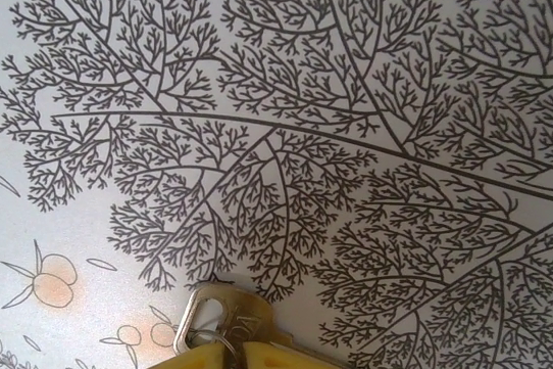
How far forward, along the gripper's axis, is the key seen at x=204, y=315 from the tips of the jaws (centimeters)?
0.7 cm
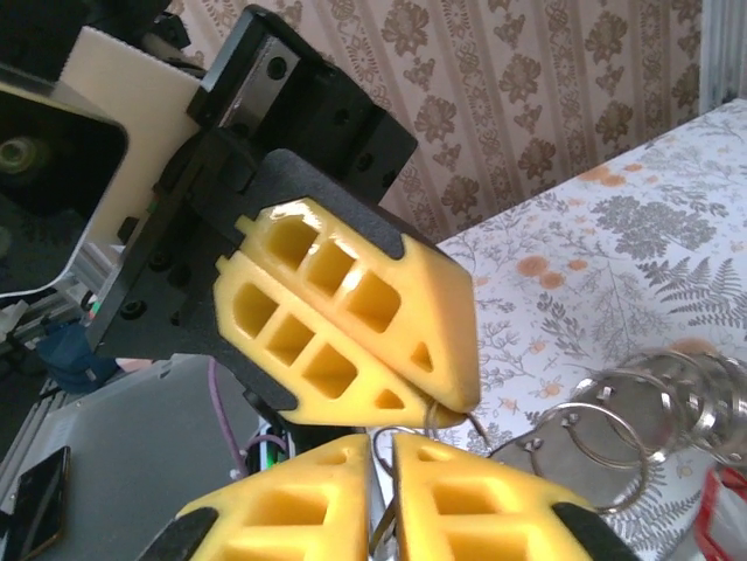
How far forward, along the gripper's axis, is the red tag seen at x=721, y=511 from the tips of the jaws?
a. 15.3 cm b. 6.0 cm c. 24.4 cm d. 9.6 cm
a
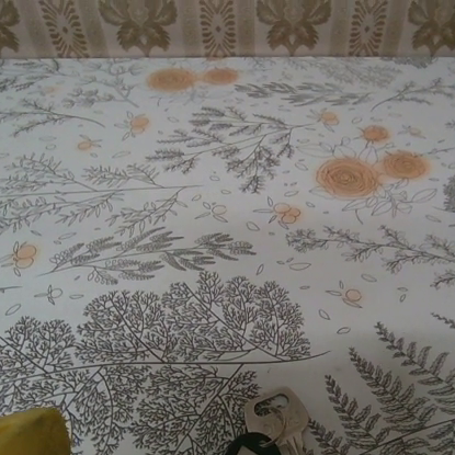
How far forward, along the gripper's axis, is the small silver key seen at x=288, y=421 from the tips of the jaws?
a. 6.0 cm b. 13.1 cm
a
